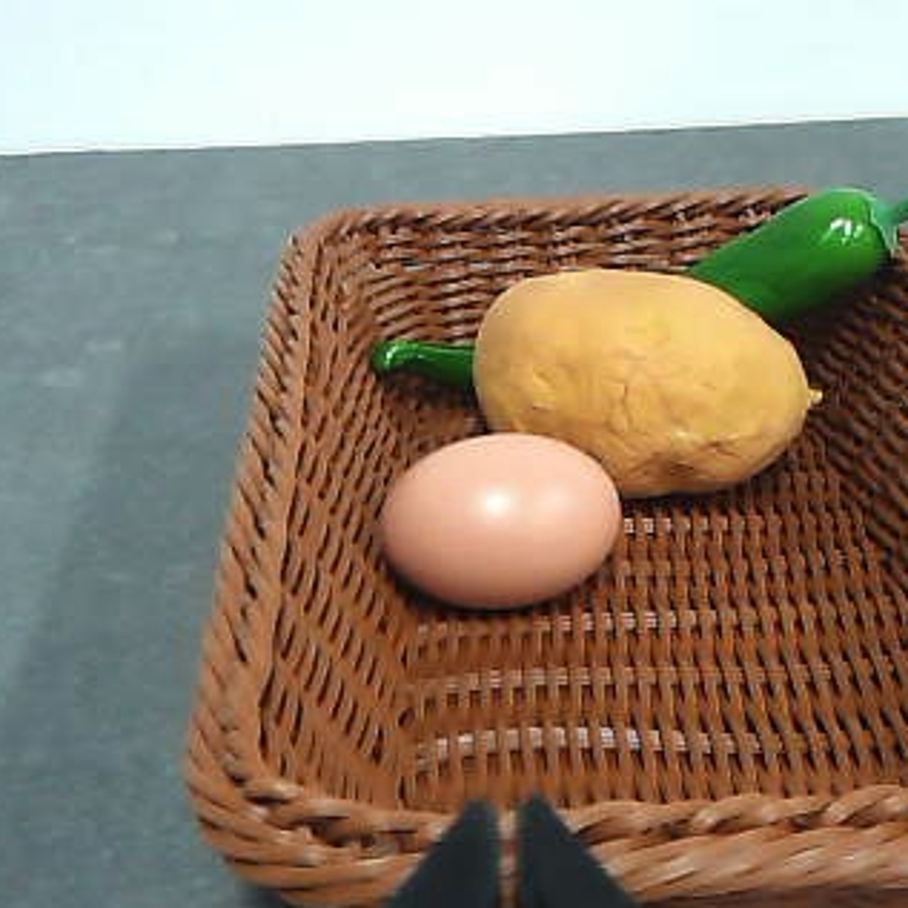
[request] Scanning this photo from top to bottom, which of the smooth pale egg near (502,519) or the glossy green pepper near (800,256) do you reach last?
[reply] the smooth pale egg
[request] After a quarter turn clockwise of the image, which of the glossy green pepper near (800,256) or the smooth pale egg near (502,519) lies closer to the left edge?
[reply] the smooth pale egg
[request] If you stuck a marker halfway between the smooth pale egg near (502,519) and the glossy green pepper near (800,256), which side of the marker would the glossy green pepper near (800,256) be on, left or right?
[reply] right
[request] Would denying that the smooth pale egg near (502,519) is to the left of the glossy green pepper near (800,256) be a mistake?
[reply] yes
